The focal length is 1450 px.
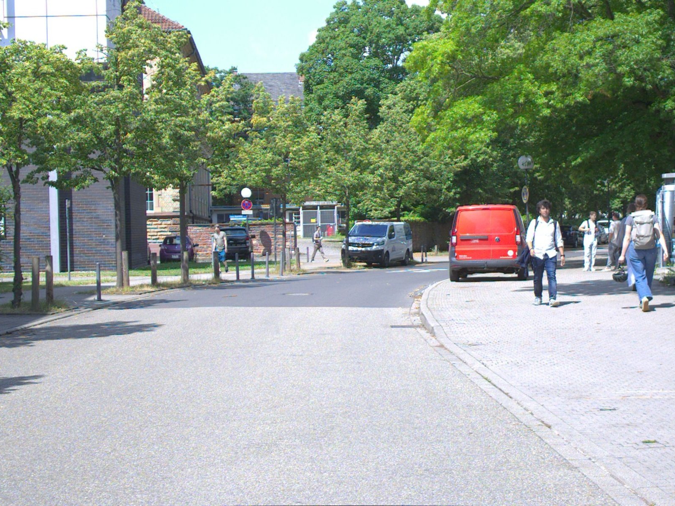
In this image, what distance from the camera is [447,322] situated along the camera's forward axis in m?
20.7

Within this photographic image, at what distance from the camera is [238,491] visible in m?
8.31

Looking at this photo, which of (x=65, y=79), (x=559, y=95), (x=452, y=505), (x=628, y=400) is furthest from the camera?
(x=559, y=95)

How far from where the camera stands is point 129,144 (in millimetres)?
34981

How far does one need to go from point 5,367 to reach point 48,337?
182 inches

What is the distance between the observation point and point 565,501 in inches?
318

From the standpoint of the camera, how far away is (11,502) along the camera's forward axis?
7.89 m

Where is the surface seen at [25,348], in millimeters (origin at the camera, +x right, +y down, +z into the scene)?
(-4111, 1248, 19086)

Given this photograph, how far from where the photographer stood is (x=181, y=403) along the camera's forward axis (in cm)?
1228

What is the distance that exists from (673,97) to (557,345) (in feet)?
84.2

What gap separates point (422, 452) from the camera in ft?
31.8

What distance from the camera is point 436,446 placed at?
9.98 metres

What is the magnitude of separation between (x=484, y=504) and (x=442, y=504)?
0.23 m

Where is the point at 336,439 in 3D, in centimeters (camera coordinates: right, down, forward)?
(-1, 132, 1029)

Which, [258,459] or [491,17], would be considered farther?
[491,17]

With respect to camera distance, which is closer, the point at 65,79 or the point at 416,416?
the point at 416,416

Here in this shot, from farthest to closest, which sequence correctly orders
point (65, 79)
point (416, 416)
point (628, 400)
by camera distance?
1. point (65, 79)
2. point (628, 400)
3. point (416, 416)

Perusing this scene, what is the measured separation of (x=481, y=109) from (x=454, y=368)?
29049 millimetres

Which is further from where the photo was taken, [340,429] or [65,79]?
[65,79]

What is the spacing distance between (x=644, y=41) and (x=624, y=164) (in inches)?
270

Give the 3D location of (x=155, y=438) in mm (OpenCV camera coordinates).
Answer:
(-1299, 1317, 10340)

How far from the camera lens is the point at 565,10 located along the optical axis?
4142cm

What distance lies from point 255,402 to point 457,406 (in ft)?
5.64
